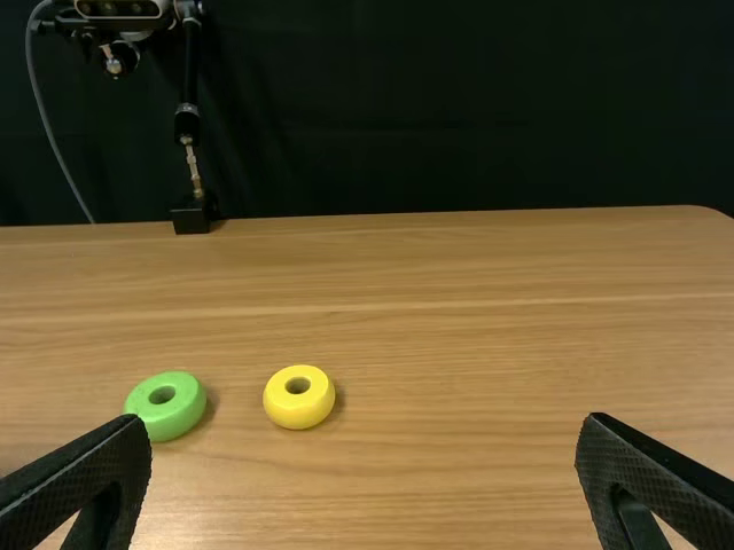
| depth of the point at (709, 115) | 658 millimetres |
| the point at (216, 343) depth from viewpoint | 386 millimetres |
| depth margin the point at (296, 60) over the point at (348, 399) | 312 millimetres |
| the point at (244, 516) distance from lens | 248 millimetres |
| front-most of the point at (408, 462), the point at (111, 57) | the point at (408, 462) |
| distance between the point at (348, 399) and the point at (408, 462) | 67 millimetres |
